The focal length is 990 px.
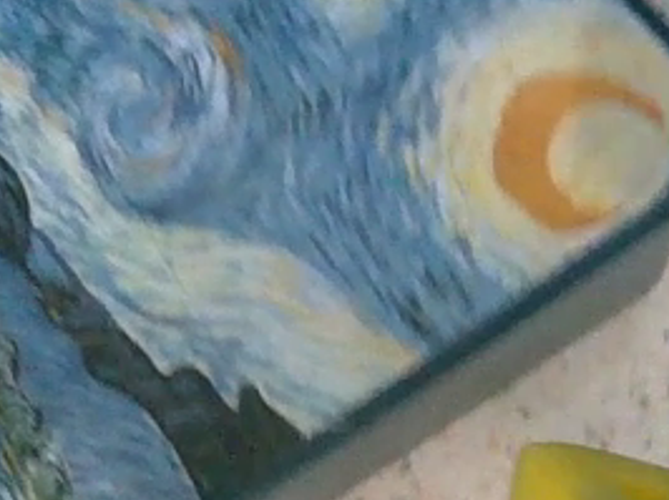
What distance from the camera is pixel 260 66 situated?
0.439 ft

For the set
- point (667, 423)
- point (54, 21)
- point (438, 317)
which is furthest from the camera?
point (667, 423)

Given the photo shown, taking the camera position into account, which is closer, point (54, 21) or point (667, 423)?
point (54, 21)

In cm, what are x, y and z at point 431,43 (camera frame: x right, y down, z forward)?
(1.2, -2.7, 12.8)

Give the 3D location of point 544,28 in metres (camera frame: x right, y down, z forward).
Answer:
(0.026, -0.028, 0.125)

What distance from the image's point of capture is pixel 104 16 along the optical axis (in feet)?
0.464

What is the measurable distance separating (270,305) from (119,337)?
0.84 inches

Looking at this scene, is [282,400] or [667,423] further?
[667,423]

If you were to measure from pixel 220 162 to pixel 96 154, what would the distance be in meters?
0.019

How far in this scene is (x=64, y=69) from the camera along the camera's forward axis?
0.142m

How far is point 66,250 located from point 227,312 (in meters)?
0.026

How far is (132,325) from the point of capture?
5.18 inches

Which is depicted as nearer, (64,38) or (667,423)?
(64,38)

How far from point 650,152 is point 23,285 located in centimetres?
8.3

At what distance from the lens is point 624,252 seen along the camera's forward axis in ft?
0.394

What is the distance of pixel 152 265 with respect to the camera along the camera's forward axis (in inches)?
5.21

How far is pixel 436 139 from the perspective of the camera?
126mm

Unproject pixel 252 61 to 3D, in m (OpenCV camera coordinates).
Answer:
(-0.011, -0.026, 0.134)

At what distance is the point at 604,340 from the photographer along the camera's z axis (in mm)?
190

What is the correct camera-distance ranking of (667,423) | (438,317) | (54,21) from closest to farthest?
(438,317) < (54,21) < (667,423)

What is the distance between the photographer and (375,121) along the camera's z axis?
0.128 metres

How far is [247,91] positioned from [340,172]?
1.8 centimetres

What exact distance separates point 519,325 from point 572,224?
1.3cm
